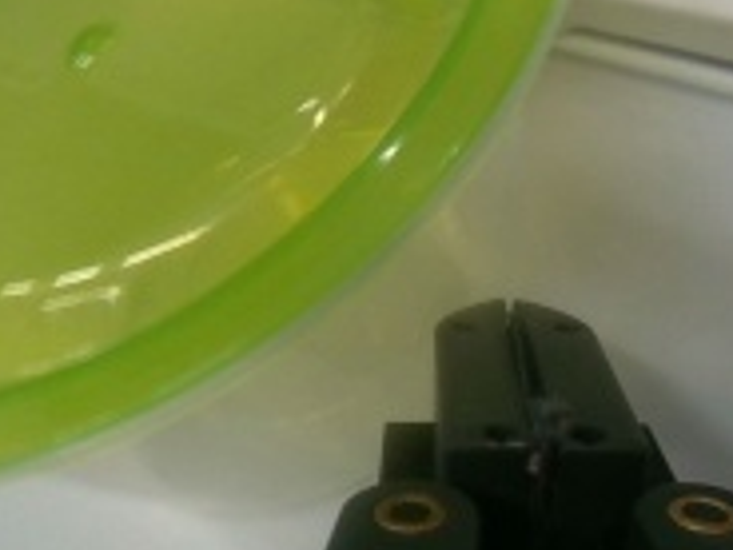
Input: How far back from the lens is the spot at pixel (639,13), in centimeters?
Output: 14.3 cm
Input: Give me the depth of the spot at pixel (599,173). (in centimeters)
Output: 14.3 cm
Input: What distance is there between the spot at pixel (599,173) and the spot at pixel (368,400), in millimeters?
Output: 56 mm
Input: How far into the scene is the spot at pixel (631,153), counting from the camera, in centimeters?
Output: 14.3 cm
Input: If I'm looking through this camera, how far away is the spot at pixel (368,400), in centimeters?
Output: 12.1 cm
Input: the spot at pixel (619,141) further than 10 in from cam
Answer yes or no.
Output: no
